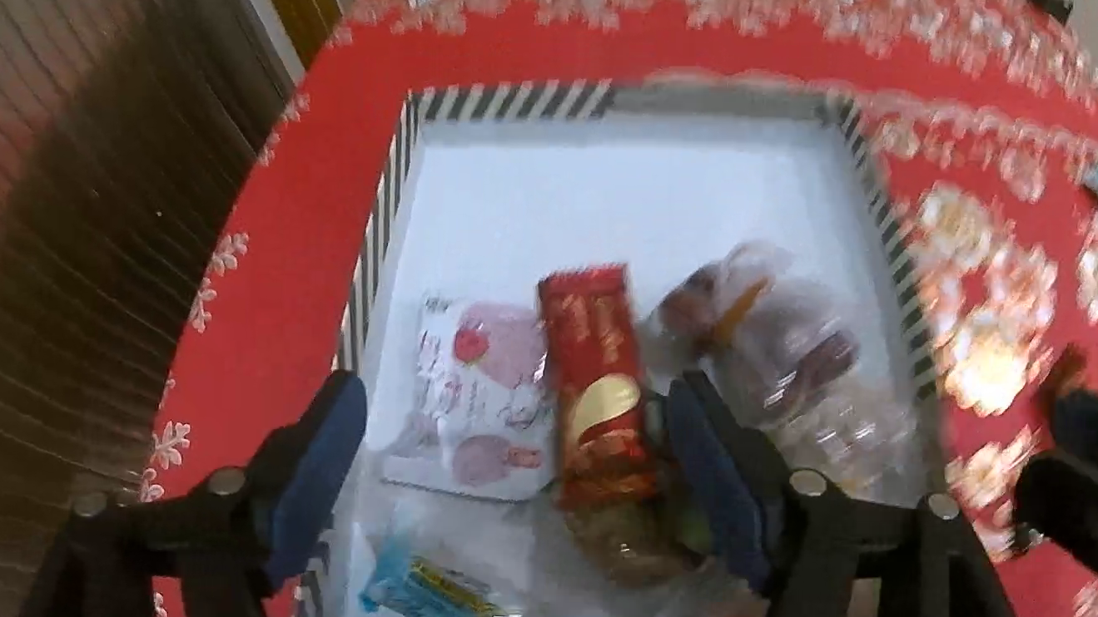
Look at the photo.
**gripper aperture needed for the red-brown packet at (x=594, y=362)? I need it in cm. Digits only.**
3

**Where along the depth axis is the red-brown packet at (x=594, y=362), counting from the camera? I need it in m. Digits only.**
0.16

